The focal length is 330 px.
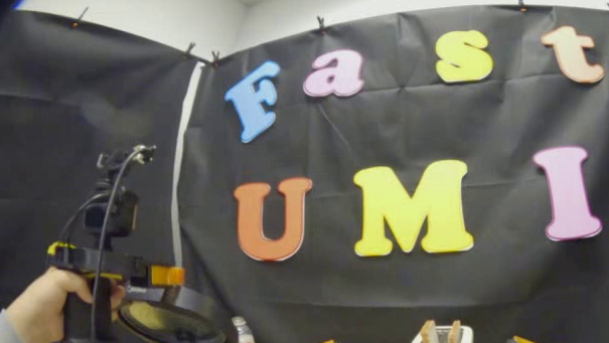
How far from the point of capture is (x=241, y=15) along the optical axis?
2.074m

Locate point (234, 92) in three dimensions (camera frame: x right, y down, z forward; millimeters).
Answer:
(-315, -377, 1316)

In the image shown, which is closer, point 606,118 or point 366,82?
point 606,118

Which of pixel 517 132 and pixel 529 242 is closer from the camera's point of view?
pixel 529 242

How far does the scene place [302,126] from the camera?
1160 mm

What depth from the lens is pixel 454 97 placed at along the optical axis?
0.956 metres

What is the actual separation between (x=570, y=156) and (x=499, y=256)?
408mm

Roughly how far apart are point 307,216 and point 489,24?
3.505 feet

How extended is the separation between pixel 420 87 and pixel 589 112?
578 millimetres

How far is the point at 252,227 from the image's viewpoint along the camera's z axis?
3.652 ft

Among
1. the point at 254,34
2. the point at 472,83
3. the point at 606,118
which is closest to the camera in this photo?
the point at 606,118

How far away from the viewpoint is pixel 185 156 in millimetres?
1282

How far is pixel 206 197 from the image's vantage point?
1.205 m

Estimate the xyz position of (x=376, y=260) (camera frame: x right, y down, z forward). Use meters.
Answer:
(0.210, 0.301, 0.918)

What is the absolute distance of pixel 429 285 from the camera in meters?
0.814

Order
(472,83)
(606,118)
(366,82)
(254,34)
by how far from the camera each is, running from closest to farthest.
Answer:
(606,118)
(472,83)
(366,82)
(254,34)

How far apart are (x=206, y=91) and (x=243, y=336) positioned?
3.644ft

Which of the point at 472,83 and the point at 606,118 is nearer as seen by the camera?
the point at 606,118

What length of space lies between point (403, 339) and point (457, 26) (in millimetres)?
1284

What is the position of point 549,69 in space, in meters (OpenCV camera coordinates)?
(0.782, -0.447, 0.833)

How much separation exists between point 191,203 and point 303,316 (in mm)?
632

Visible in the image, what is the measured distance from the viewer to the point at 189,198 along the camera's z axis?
1222 millimetres

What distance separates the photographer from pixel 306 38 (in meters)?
1.310
